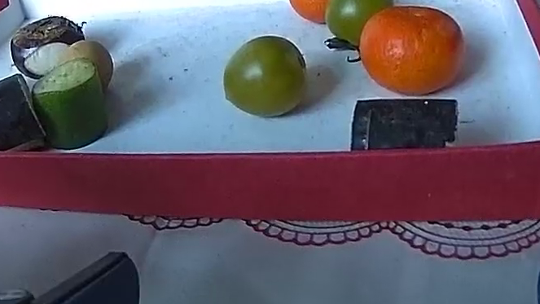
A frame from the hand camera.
Does a 0.08 m opening suffice to grasp the green fruit at (267, 70) across its width? True or false?
=> True.
